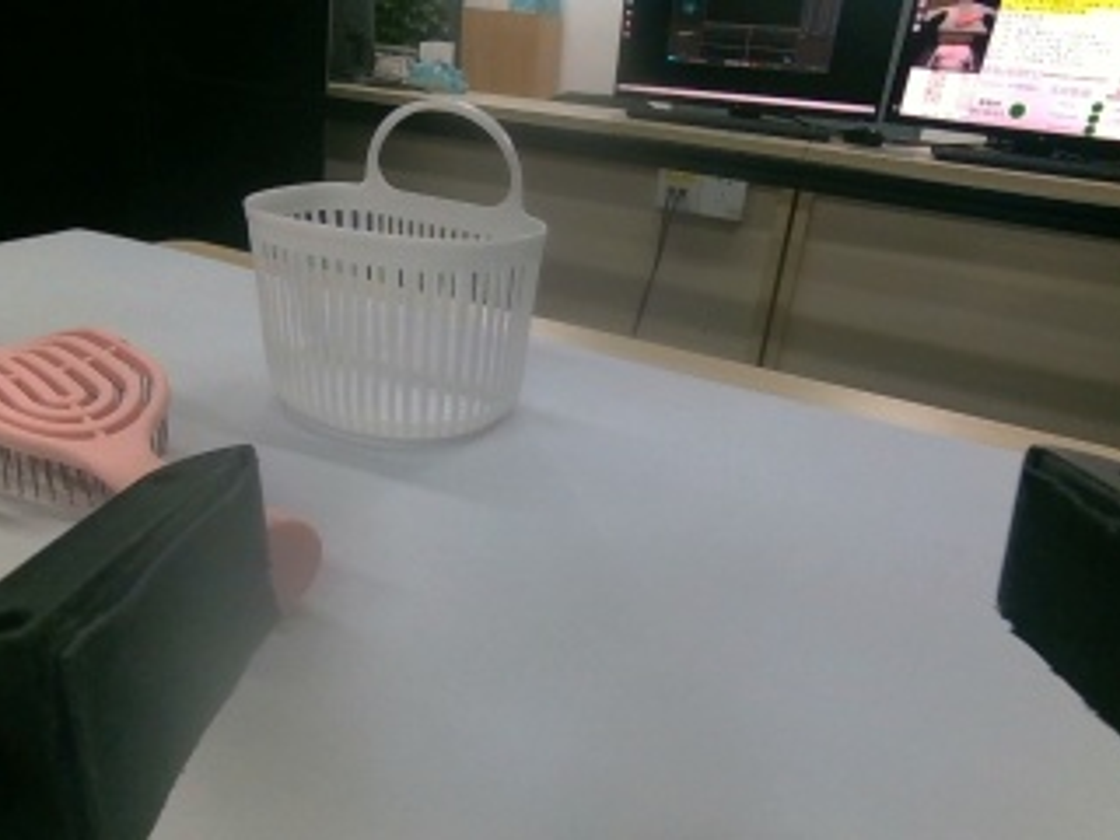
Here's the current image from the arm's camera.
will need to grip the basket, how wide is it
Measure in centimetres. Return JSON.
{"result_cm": 12.6}
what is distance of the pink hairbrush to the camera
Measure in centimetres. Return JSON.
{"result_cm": 28.2}
